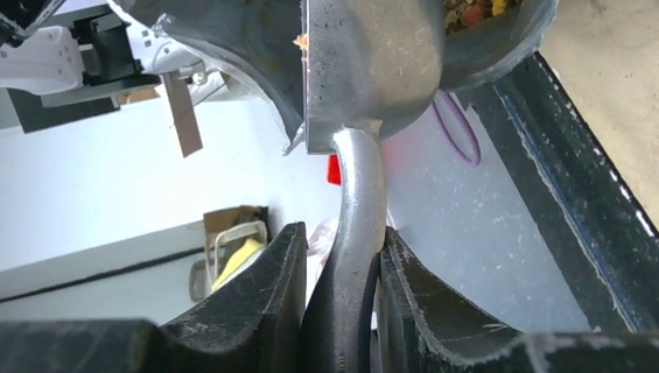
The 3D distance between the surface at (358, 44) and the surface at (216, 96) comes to 1911 mm.
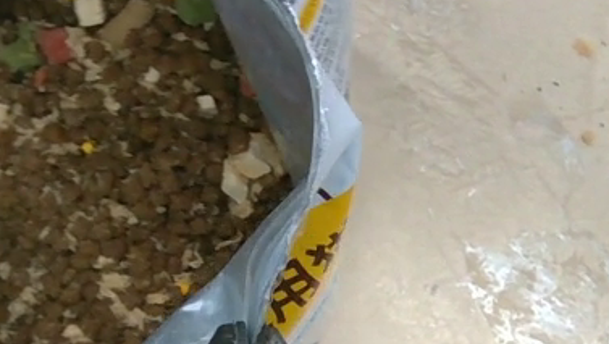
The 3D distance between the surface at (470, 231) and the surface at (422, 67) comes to 99 mm.
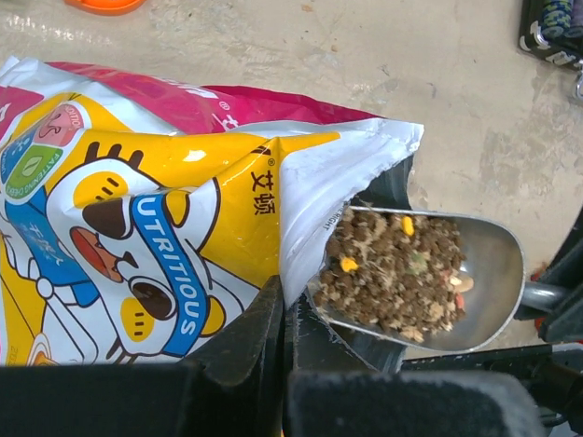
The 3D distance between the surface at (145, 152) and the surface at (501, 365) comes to 554 mm.
